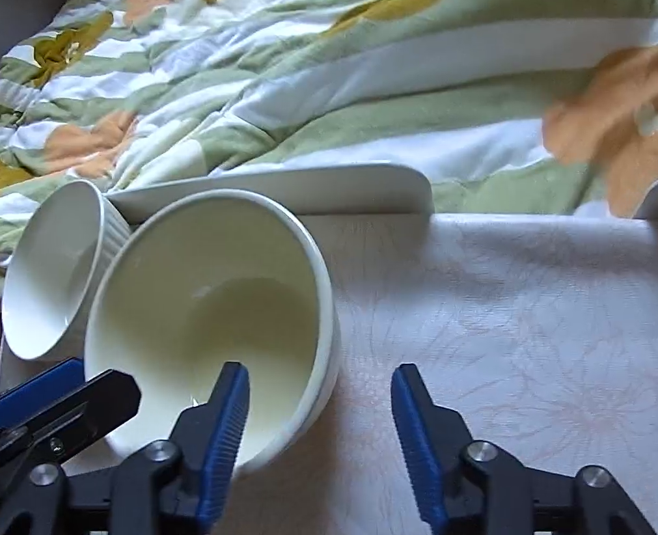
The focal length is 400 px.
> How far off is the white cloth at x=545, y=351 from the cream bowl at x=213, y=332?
15.0 centimeters
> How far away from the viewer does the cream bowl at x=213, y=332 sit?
18.6 centimeters
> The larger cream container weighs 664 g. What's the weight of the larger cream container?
The larger cream container weighs 664 g.
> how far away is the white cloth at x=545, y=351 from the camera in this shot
14.4 centimeters
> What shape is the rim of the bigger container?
Its rim is round.
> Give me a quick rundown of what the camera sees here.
Two pale bowl-like containers lie tipped on their sides at the left, on a light surface with a faint floral pattern. Behind them is a green and white striped fabric with orange and yellow flowers. Black and blue gripper fingers reach in from the bottom of the frame.
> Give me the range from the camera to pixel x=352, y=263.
18.3 centimeters
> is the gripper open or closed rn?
Open
